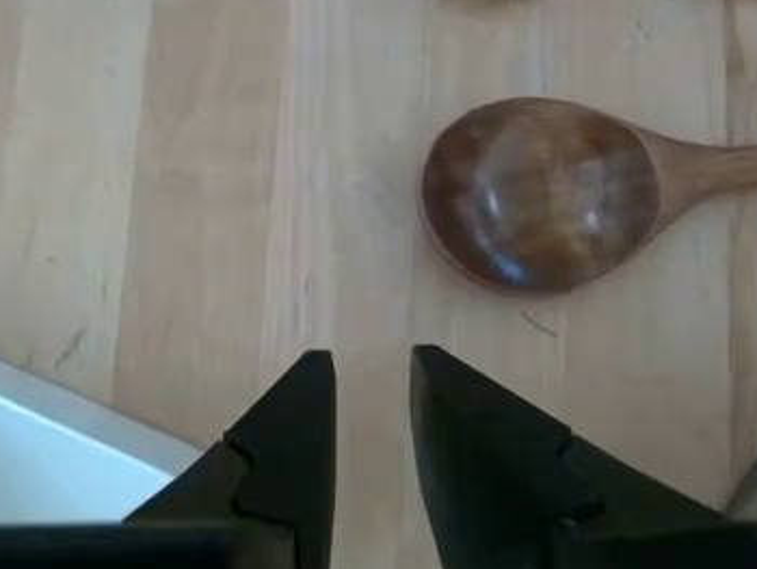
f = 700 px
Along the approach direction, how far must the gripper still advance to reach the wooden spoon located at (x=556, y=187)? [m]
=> 0.090 m
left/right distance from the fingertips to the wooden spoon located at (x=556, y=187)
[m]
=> 0.060 m right
